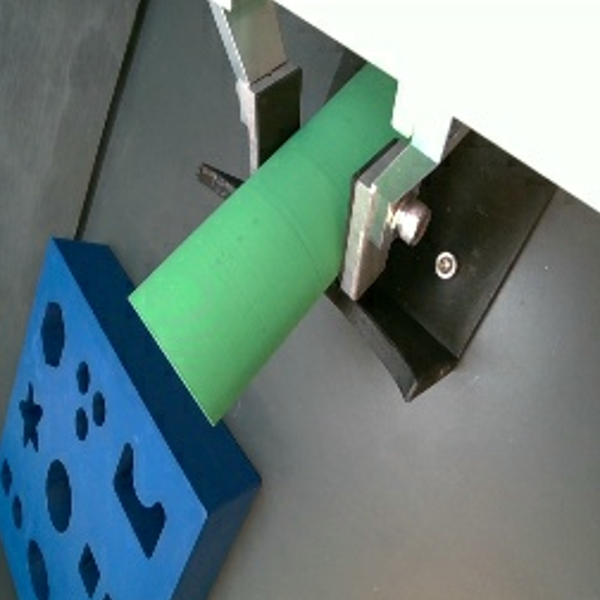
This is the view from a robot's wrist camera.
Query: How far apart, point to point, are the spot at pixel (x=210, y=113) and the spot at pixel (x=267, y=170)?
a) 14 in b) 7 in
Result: b
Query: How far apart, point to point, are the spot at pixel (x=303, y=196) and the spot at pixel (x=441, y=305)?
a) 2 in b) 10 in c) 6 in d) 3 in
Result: d
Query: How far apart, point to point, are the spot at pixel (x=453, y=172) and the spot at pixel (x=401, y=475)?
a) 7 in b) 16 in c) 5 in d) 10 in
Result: c
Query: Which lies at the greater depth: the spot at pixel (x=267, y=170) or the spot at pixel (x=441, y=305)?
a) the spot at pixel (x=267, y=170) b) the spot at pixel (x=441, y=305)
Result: b
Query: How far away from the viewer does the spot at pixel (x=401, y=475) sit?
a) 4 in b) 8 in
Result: b
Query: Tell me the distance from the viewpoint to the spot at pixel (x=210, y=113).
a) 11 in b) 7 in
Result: a
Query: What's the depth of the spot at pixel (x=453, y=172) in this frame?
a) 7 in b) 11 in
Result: a
